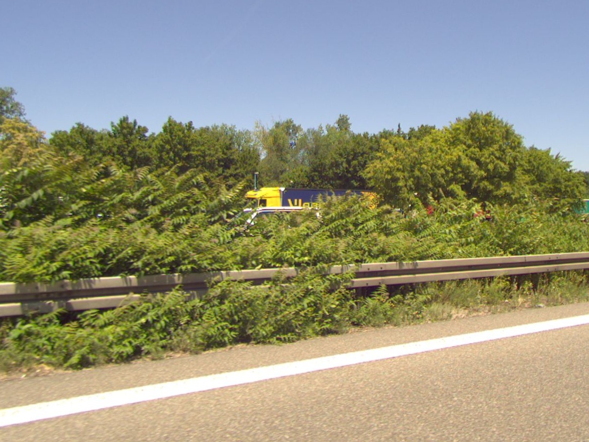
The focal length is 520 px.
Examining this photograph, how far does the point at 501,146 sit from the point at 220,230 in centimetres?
4284

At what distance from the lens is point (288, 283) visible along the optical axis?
6216 millimetres

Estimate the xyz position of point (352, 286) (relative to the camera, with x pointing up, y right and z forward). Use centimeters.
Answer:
(-95, 87, 799)

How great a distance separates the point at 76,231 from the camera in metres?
5.61

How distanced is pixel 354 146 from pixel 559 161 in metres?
27.5

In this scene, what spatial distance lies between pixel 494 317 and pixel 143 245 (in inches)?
179

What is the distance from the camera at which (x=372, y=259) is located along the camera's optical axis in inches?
279

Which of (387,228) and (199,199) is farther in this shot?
(387,228)

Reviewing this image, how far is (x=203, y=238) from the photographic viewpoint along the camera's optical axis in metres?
6.15

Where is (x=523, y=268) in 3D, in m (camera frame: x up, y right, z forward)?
(-0.76, 3.88, 8.89)

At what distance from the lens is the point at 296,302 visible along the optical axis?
19.7ft

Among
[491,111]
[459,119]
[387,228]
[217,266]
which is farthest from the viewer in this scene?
[459,119]

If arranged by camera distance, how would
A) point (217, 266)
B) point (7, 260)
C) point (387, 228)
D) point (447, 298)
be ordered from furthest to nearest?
point (387, 228) → point (447, 298) → point (217, 266) → point (7, 260)

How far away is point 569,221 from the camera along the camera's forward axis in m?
11.5

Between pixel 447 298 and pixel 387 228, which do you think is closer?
pixel 447 298

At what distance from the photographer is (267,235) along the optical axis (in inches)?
302

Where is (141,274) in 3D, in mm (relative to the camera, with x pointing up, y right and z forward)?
(-540, -1599, 5510)

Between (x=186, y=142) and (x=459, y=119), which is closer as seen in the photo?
(x=459, y=119)

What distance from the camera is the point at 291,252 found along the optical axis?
6.56 m

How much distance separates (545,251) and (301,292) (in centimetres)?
524

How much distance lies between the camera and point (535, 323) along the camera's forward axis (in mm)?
6615

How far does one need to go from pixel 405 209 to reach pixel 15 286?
7359 millimetres

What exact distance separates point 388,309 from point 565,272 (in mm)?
4800
